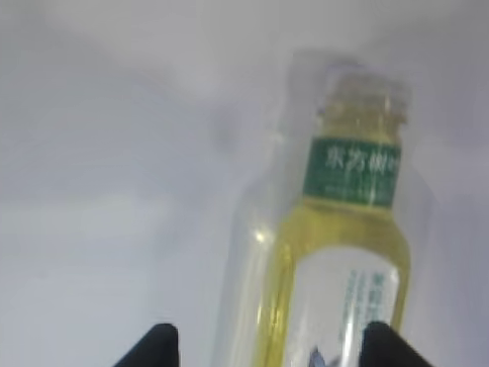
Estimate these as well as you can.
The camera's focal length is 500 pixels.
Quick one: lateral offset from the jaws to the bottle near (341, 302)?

Around 1.2 in to the right.

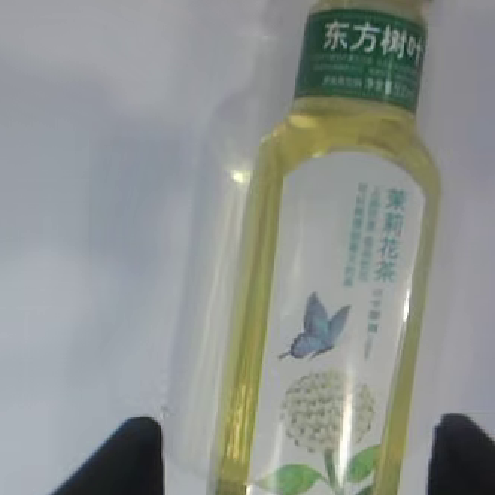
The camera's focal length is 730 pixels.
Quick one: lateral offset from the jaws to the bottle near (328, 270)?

Around 0.4 in to the right.

